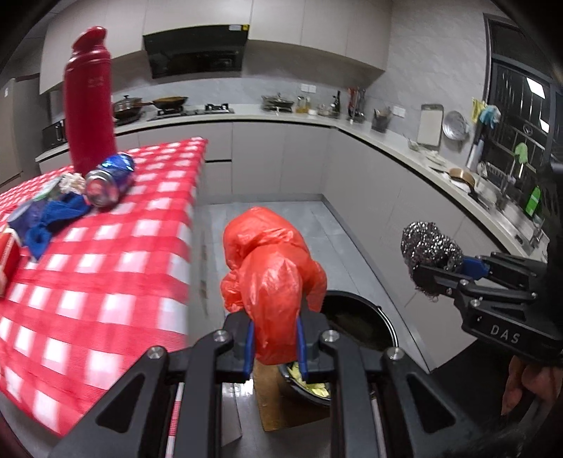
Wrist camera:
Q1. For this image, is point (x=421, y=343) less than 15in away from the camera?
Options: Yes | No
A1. No

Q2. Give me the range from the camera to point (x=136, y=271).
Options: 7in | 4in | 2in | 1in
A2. 7in

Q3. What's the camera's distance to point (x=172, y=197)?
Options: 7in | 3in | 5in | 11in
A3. 11in

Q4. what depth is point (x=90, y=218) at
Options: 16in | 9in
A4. 9in

